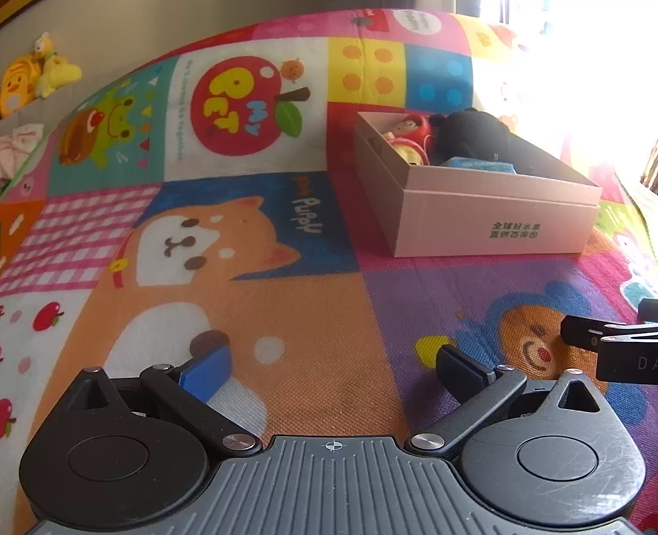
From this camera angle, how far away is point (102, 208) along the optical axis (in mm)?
304

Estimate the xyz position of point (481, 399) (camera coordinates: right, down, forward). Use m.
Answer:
(0.042, 0.036, 0.075)

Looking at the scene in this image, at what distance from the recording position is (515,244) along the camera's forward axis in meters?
0.225

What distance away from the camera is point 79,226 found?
0.273m

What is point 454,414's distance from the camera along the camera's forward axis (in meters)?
0.071

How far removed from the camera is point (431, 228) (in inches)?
8.31

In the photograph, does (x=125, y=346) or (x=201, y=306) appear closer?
(x=125, y=346)

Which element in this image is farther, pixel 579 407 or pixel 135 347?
pixel 135 347

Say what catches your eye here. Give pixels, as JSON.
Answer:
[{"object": "cloth", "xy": [11, 151]}]

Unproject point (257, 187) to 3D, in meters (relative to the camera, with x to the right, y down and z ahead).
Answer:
(-0.075, -0.085, 0.325)

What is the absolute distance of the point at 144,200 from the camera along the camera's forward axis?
0.313m

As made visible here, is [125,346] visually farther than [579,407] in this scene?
Yes

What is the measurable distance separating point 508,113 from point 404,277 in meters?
0.361

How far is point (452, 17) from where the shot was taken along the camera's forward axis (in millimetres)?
360

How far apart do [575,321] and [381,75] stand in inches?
13.69

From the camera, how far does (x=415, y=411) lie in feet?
0.431

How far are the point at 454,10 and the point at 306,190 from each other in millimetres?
601

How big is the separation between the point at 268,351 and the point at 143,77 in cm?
41.2
